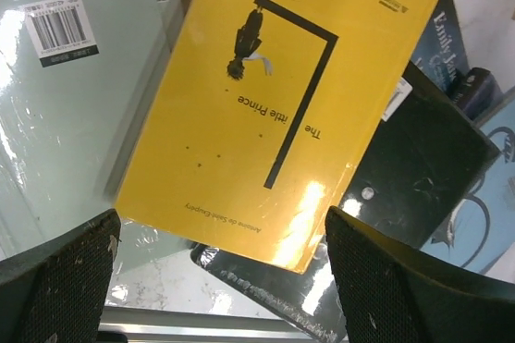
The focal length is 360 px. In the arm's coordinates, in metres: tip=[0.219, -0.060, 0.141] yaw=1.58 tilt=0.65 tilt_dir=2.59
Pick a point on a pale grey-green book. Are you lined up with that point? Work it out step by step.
Pale grey-green book: at (35, 113)
Going straight down, the gripper lands at: (167, 154)
Gap right in the image ≈ -0.073 m
Gap up in the image ≈ 0.029 m
Image right, in the arm's axes = (cos(yaw), sin(yaw)) = (cos(1.58), sin(1.58)) = (-0.009, 1.000)
Image up, in the arm's axes = (-sin(yaw), cos(yaw)) = (-1.000, -0.009)
Move = gap right × image right + gap up × image up = -0.073 × (-0.009, 1.000) + 0.029 × (-1.000, -0.009) = (-0.028, -0.073) m
Target = tip + move = (0.219, -0.060) + (-0.028, -0.073) = (0.191, -0.133) m
Length of the move = √((-0.028)² + (-0.073)²) = 0.078 m
Lined up (within 0.02 m)? 0.078 ≥ 0.02, so no
